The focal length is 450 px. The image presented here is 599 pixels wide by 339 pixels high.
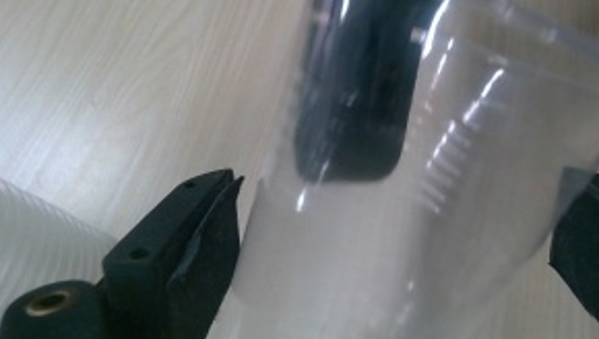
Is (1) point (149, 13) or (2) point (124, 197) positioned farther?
(1) point (149, 13)

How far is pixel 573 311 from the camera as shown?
13.5 cm

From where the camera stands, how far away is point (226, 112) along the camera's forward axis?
9.22 inches

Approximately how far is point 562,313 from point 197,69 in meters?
0.214

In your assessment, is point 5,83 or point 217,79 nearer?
point 217,79

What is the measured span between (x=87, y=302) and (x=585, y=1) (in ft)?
0.740

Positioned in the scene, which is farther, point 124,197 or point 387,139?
point 124,197

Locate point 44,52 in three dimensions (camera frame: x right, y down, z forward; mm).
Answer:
(-170, -79, 321)

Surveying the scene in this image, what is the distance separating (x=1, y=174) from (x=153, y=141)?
97 millimetres

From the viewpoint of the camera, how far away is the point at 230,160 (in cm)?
21.7

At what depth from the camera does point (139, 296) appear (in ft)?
0.224

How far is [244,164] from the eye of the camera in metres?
0.213

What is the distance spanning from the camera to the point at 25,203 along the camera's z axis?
0.173 m

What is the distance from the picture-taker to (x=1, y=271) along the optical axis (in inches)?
6.00

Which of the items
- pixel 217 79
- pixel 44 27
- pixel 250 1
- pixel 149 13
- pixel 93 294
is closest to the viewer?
pixel 93 294

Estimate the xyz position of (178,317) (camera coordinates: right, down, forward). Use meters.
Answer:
(-0.019, 0.023, 0.072)

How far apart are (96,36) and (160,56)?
0.065 m

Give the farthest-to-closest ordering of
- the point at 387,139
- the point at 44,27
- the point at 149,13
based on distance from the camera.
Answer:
1. the point at 44,27
2. the point at 149,13
3. the point at 387,139

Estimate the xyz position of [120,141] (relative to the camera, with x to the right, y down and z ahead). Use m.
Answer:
(-0.094, -0.015, 0.250)

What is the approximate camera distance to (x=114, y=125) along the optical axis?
0.259 meters

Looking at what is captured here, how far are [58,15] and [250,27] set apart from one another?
16.6 centimetres

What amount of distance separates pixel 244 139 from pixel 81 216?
0.089m

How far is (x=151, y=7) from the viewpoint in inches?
12.06
